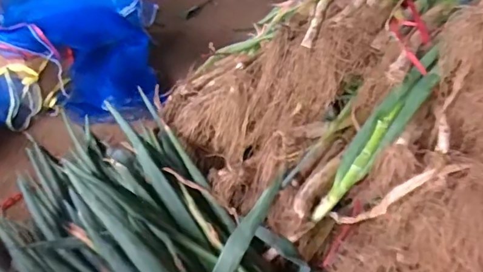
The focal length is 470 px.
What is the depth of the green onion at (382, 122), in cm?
75.7
